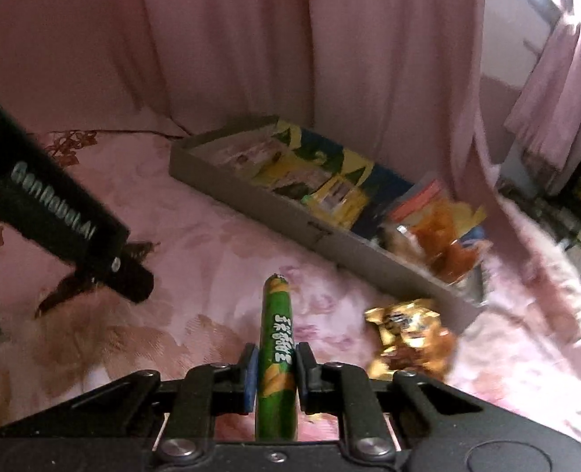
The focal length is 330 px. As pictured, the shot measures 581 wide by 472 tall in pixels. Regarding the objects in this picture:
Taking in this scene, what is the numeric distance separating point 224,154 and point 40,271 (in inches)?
8.87

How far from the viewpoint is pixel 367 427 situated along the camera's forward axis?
2.39 inches

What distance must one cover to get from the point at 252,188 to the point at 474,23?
387mm

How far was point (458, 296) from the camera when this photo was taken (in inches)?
10.24

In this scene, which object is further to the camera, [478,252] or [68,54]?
[68,54]

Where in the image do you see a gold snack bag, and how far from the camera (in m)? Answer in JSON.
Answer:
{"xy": [408, 340], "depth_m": 0.230}

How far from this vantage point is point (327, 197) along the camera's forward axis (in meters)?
0.33

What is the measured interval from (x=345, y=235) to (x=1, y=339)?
273mm

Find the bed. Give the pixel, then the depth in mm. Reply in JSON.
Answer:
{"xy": [205, 254], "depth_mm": 262}

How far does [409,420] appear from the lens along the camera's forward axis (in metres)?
0.07

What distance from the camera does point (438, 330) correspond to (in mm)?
240

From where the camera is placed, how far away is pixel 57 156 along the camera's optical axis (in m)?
0.30

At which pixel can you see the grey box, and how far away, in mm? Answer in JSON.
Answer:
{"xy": [353, 249], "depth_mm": 289}

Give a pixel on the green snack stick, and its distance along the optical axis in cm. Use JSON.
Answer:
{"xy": [276, 356], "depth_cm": 12.8}

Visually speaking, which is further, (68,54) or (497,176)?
(497,176)

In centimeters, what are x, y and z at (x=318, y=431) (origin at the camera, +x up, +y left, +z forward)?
(-11.4, -1.7, 17.1)

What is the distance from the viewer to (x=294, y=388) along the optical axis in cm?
11.4

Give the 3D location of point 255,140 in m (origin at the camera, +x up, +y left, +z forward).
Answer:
(0.124, 0.044, 0.416)

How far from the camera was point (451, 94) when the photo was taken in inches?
16.40

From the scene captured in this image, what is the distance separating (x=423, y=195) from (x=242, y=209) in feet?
0.58

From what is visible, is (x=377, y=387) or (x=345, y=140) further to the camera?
(x=345, y=140)
